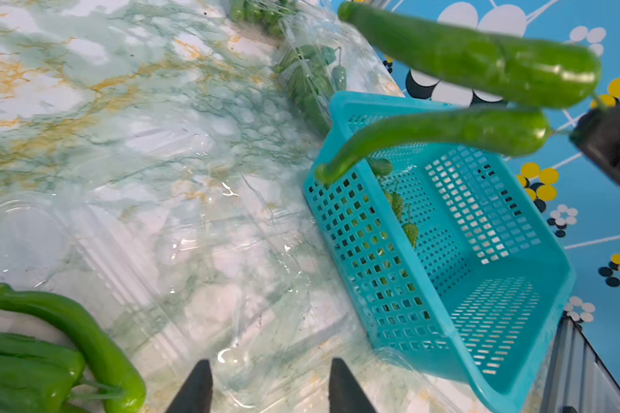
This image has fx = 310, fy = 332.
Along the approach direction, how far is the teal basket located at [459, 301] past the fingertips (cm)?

24

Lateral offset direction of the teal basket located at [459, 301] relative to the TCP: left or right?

right

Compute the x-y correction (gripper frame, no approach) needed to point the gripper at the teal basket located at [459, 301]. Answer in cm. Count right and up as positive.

(26, -20)

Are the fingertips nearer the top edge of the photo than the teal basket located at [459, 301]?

no

